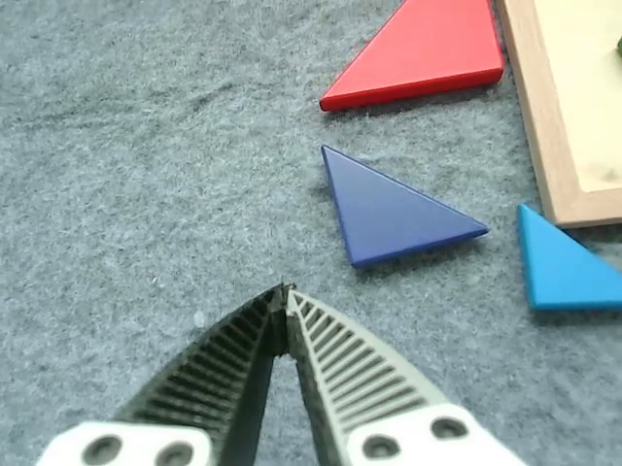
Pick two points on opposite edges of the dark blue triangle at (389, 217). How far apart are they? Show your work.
Real size: about 3.0 cm
Opposite edges: (366, 265), (405, 187)
Apparent size = sqrt((405 - 366)^2 + (265 - 187)^2) = 87 px
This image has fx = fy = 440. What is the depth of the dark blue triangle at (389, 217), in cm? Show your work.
Distance = focal length * real size / apparent size = 440 * 3.0 / 87 = 15.2 cm
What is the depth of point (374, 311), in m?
0.151
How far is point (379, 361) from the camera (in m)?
0.094
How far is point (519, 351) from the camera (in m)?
0.138
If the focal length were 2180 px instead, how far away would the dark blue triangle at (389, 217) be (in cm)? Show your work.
Distance = focal length * real size / apparent size = 2180 * 3.0 / 87 = 75.2 cm
